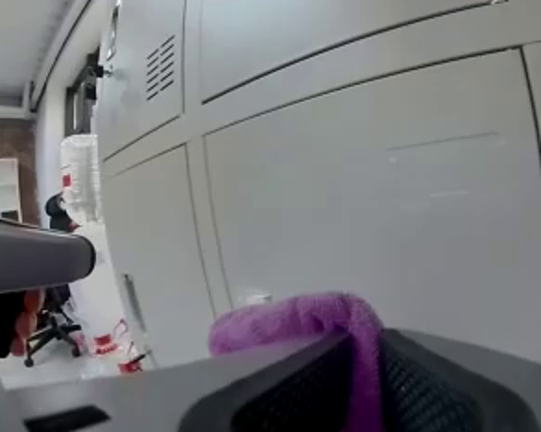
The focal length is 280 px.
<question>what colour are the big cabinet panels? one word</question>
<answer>White</answer>
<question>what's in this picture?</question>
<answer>A wrist-camera view of a gripper in front of metal cabinets, holding a fuzzy cloth, with part of a room visible on the left.</answer>
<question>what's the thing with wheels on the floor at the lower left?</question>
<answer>It's the base of an office chair.</answer>
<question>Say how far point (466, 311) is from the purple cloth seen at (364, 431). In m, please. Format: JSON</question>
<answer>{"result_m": 0.095}</answer>
